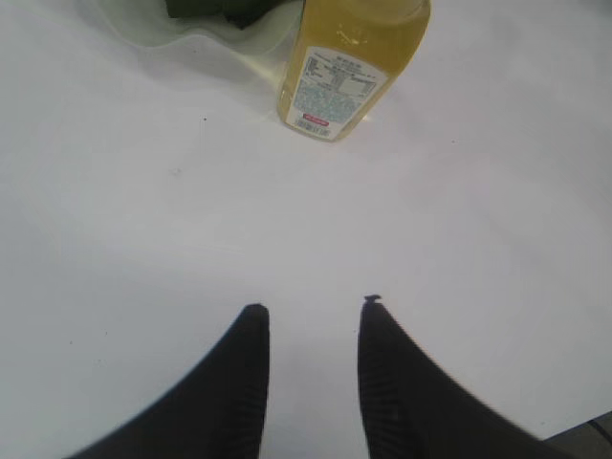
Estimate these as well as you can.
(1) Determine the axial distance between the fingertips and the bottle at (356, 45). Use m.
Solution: 0.134 meters
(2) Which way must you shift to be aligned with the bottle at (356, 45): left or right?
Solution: right
